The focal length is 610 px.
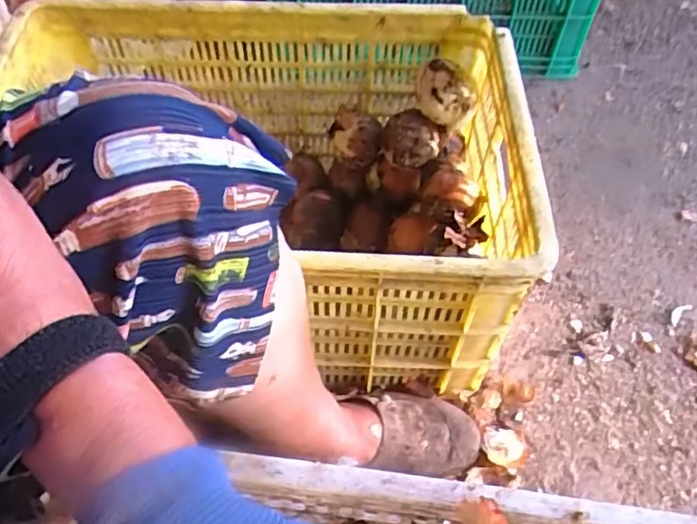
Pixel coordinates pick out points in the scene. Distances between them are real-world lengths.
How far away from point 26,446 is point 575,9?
2.948ft

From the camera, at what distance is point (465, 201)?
2.138ft

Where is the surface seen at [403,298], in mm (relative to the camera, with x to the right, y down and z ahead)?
(48, 32, 529)

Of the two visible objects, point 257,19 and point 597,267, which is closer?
point 257,19

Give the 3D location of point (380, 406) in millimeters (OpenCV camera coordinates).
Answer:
(33, 150, 631)

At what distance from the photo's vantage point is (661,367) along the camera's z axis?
719mm

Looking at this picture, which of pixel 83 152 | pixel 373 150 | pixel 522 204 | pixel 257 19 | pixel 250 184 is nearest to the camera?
pixel 83 152

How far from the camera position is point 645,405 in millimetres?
695

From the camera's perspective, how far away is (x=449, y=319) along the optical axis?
0.553m

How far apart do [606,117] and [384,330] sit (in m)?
0.594

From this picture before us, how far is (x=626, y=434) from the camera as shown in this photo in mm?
675

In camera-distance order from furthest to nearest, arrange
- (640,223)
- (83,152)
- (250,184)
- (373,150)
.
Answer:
(640,223) > (373,150) > (250,184) > (83,152)

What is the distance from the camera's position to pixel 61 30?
2.250 ft

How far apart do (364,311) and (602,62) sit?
0.692m

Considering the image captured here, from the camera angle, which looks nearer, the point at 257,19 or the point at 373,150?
the point at 257,19

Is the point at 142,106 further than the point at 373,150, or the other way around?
the point at 373,150

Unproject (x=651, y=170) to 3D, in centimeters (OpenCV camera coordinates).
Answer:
(43.3, -13.1, 87.1)

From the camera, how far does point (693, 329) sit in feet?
2.441

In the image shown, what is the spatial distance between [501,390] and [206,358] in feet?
1.396

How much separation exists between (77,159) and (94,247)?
40 mm

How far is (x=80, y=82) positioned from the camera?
0.297m

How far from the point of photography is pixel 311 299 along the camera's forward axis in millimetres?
534

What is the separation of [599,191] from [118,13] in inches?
25.82
